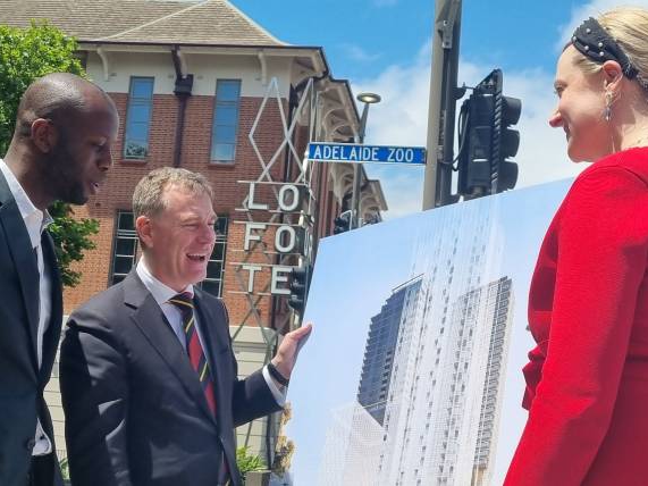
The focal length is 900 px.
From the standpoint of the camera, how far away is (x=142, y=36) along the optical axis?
24.8 meters

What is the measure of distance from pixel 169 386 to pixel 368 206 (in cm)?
3633

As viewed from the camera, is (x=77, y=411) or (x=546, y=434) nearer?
(x=546, y=434)

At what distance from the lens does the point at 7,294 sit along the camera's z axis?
7.66 feet

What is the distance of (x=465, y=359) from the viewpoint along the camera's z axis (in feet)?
8.01

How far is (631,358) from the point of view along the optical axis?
65.0 inches

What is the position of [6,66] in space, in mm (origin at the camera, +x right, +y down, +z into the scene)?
(-6079, -3376, 17162)

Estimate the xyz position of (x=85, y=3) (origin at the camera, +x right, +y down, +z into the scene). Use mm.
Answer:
(-7586, -7604, 28603)

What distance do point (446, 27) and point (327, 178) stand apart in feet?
72.3

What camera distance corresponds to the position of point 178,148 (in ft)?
80.5

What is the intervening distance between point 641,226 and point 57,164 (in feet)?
5.29

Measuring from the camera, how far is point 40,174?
8.30 ft

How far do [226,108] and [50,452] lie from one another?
22.4 metres

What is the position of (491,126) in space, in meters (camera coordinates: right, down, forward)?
(1.46, -1.01, 7.89)

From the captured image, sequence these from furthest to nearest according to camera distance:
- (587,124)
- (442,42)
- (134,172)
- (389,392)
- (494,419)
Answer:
(134,172) → (442,42) → (389,392) → (494,419) → (587,124)

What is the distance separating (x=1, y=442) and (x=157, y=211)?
4.67ft

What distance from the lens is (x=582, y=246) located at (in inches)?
64.0

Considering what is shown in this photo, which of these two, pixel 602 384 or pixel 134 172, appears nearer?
pixel 602 384

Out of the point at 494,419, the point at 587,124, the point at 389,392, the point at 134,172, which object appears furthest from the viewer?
the point at 134,172

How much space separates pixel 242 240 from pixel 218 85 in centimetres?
434

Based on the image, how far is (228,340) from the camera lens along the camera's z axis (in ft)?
11.6

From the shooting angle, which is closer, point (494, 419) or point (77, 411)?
point (494, 419)

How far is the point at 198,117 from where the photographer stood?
963 inches
